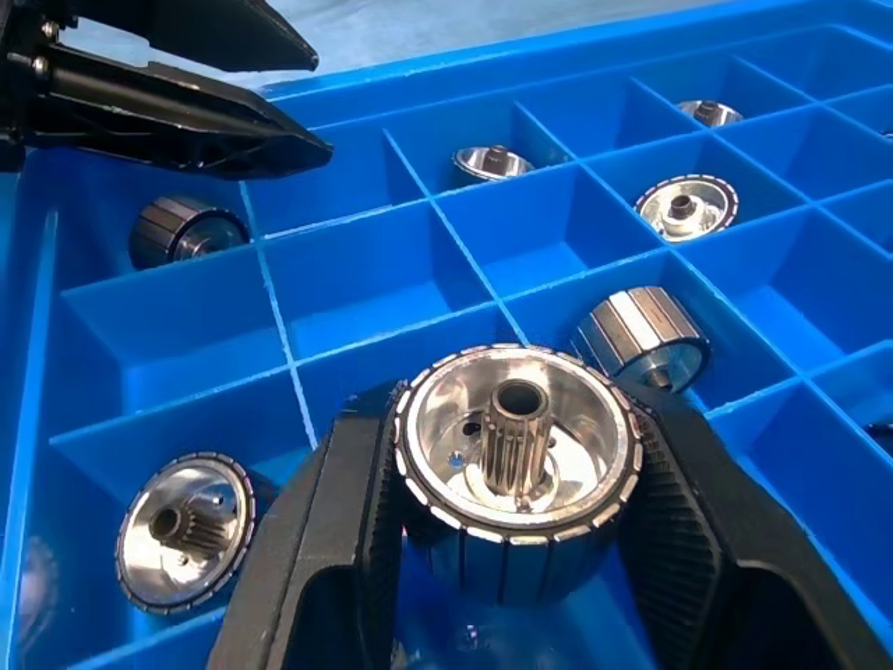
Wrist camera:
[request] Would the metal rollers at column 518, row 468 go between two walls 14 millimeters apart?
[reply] no
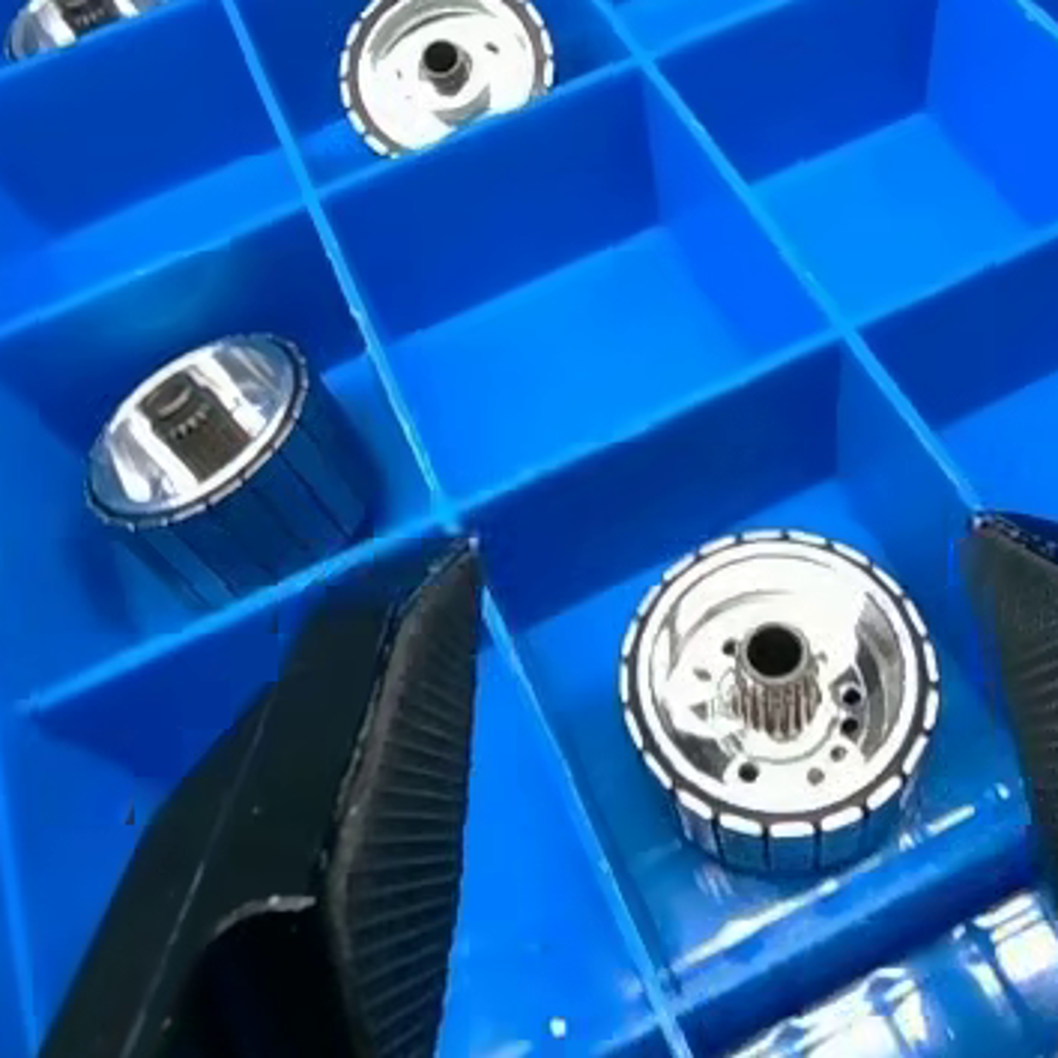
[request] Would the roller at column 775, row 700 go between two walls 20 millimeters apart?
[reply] no
